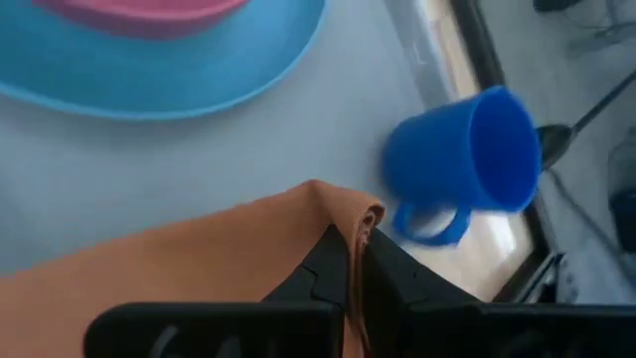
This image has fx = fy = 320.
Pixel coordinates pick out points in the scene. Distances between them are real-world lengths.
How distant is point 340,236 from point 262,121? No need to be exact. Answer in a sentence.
Point 262,121 and point 340,236 are 16 centimeters apart.

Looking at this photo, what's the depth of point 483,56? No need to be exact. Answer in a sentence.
In camera coordinates, point 483,56 has a depth of 36 centimeters.

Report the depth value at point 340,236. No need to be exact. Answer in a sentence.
In camera coordinates, point 340,236 has a depth of 9 centimeters.

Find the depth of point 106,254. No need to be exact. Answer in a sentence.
Looking through the camera, point 106,254 is about 16 centimeters away.

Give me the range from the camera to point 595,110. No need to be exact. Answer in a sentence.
The distance between the lens and point 595,110 is 256 centimeters.

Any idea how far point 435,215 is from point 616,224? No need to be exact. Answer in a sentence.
The distance from point 435,215 to point 616,224 is 327 centimeters.

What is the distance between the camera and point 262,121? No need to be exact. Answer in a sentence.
In this image, the depth of point 262,121 is roughly 23 centimeters.

